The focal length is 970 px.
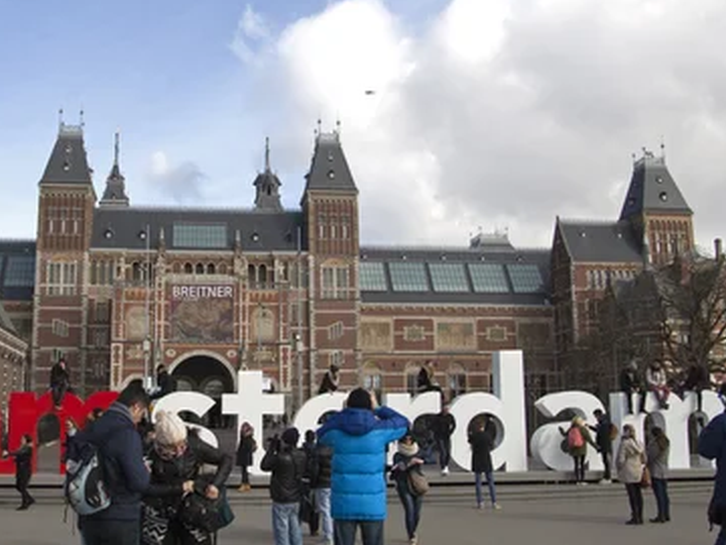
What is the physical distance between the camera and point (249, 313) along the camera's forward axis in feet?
214

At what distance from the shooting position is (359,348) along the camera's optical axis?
71.1 meters

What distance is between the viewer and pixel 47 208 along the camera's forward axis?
223 feet

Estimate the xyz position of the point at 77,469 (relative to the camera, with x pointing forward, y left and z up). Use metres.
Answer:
(6.39, 1.91, -1.32)

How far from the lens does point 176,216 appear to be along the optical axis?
7263 cm

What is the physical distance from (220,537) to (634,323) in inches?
1546

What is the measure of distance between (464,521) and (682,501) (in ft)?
19.6

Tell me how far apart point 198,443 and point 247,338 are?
57.3m

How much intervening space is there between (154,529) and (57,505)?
11.6 metres

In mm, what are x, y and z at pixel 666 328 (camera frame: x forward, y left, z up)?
(40347, -12085, -2198)

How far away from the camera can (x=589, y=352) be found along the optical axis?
204 feet

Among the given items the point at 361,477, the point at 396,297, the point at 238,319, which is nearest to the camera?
the point at 361,477

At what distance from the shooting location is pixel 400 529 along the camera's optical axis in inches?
572

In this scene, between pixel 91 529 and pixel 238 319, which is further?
pixel 238 319

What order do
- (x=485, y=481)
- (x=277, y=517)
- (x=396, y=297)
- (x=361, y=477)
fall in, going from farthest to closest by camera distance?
1. (x=396, y=297)
2. (x=485, y=481)
3. (x=277, y=517)
4. (x=361, y=477)

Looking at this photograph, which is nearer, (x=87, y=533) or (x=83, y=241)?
(x=87, y=533)

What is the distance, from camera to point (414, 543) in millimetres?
12703

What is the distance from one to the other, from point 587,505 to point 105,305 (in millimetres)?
54428

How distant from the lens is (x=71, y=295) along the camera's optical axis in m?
67.6

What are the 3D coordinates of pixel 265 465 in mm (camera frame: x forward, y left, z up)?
(10816, 1090, -2140)

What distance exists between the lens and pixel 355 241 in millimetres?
70611

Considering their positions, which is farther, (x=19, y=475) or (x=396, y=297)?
(x=396, y=297)

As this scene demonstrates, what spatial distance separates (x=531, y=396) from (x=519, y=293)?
902 centimetres
